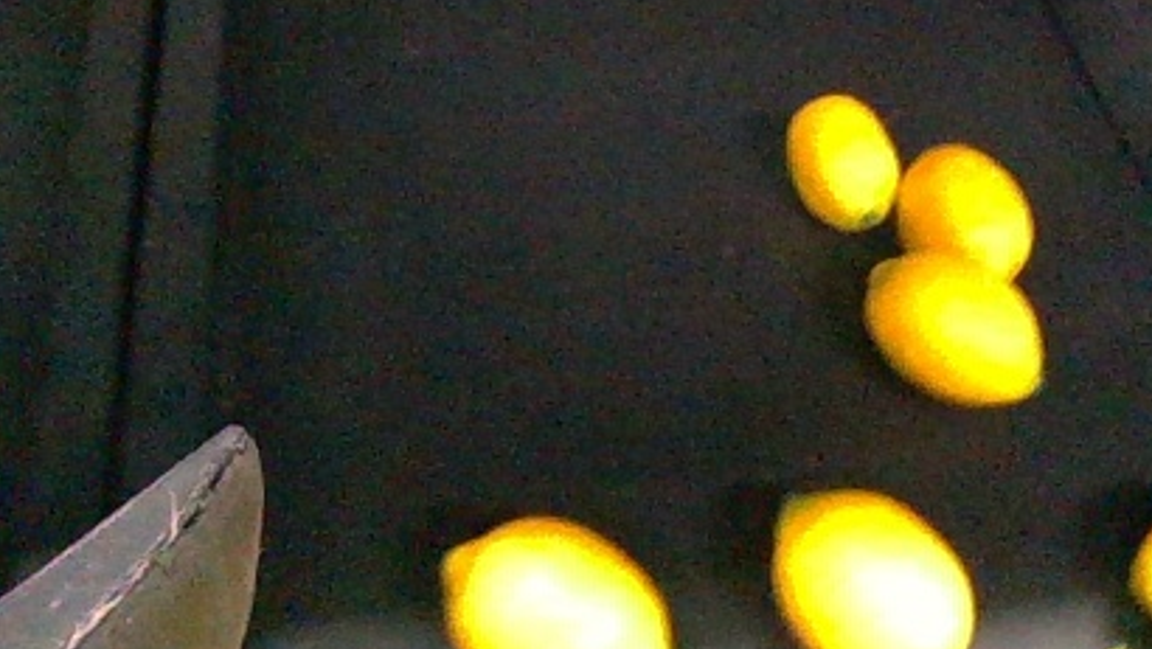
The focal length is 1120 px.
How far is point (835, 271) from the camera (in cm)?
59.9
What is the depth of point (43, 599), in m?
0.07
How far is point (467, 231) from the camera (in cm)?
57.4
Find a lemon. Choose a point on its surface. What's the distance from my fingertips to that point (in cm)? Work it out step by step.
Where the fingertips would meet: at (715, 478), depth ~ 10.0 cm
Lemon: at (554, 619), depth ~ 39.1 cm
Ahead = object depth - fingertip depth = 39.1 - 10.0 = 29.1 cm
Right of the fingertips ~ -3.3 cm
Down from the fingertips ~ 11.5 cm
Distance = sqrt(ahead**2 + right**2 + down**2) = sqrt(29.1**2 + (-3.3)**2 + 11.5**2) = 31.5 cm
